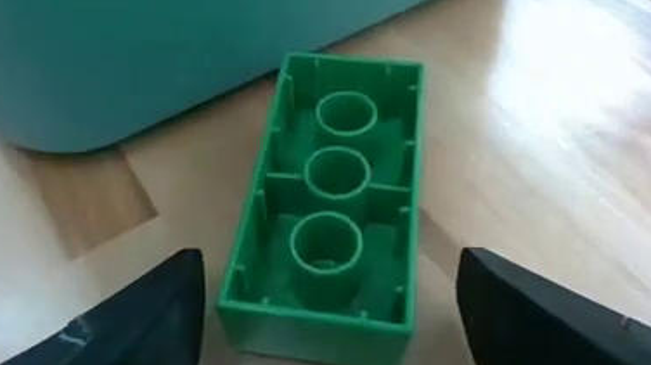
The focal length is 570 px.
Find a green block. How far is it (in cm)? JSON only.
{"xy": [319, 288], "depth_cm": 9.6}
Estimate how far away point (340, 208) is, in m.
0.11
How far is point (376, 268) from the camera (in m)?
0.11
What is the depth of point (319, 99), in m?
0.13
